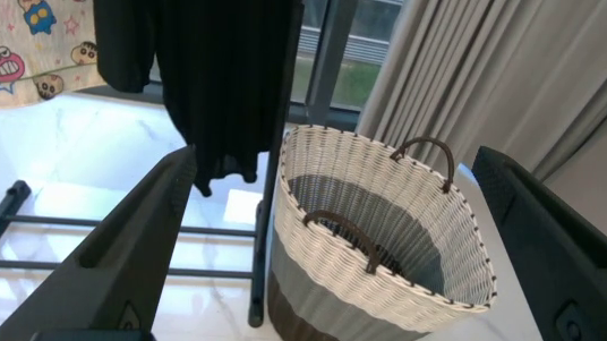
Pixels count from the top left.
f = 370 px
### ok so the spot at pixel (27, 84) and the spot at pixel (331, 61), which one is further away from the camera in this shot
the spot at pixel (331, 61)

### ok so the spot at pixel (322, 71) and the spot at pixel (247, 121), which one is further away from the camera in this shot
the spot at pixel (322, 71)

### ok so the spot at pixel (255, 68) and the spot at pixel (418, 11), which one is further away from the camera in this shot
the spot at pixel (418, 11)

### Give me the depth of the spot at pixel (124, 74). Answer in cm.
approx. 48.0 cm

### How far is the spot at pixel (247, 121) to the spot at pixel (331, 61)? Answer in cm.
approx. 72.4 cm

### Distance, the spot at pixel (418, 11) to the spot at pixel (124, 74)? Answer in cm.
approx. 90.6 cm

### how far is it the spot at pixel (27, 84) to the spot at pixel (255, 68)
Answer in cm.
approx. 35.9 cm

